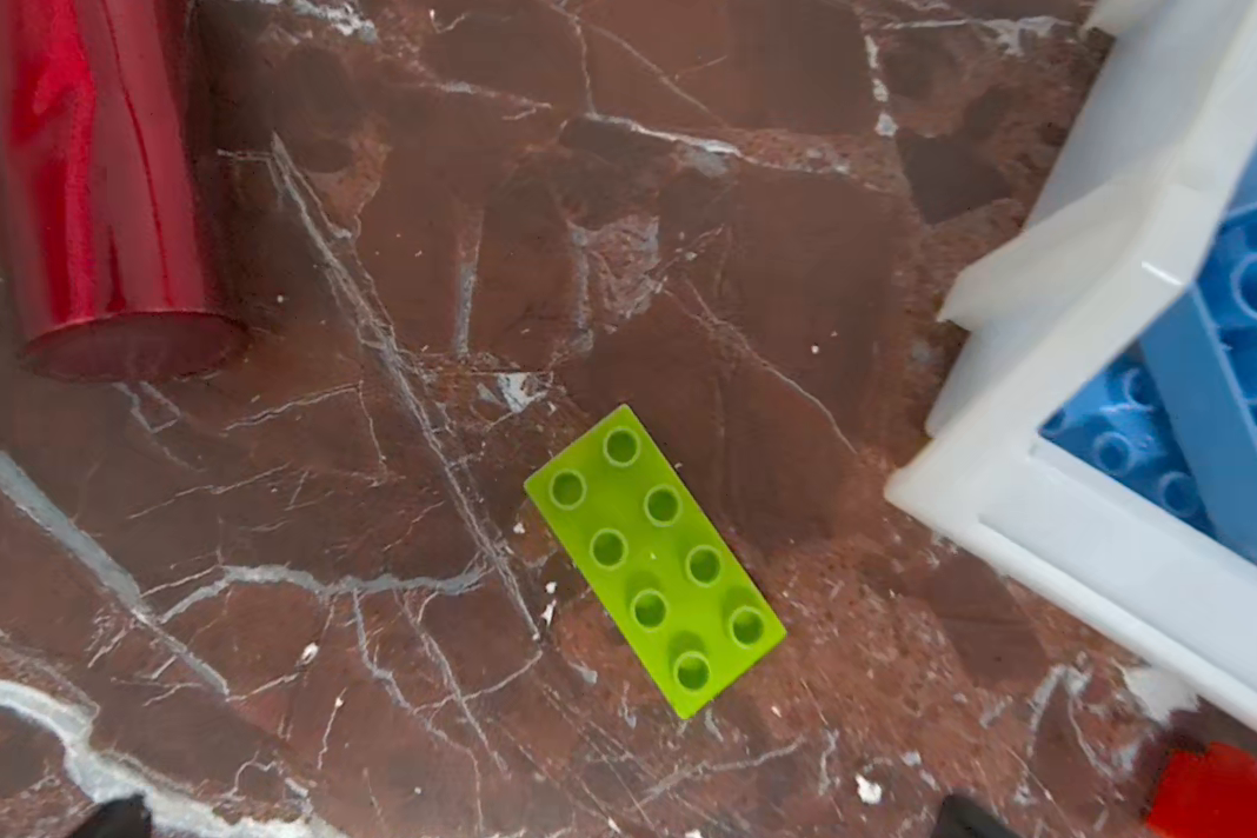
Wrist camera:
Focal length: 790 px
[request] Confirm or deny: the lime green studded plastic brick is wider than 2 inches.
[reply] no
